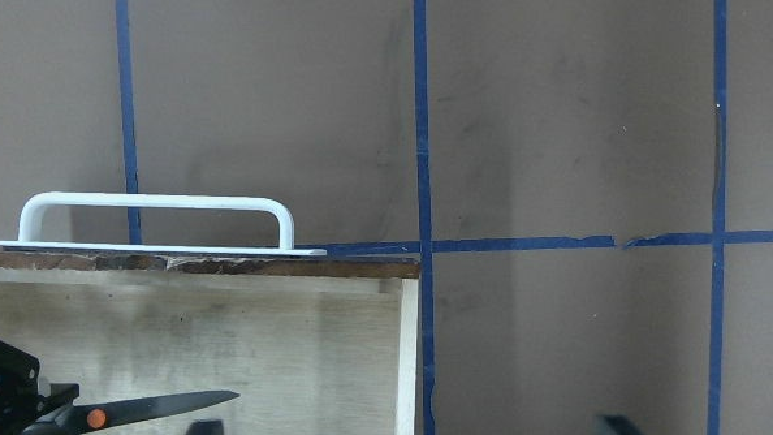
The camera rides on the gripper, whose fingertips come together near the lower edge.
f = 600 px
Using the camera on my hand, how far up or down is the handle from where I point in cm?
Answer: 4.4 cm up
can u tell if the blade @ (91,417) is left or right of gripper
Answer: left
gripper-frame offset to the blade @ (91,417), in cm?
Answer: 15.7 cm left; 6.9 cm down; 15.9 cm forward
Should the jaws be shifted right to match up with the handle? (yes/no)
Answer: no
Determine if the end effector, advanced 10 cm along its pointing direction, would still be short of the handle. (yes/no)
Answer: yes
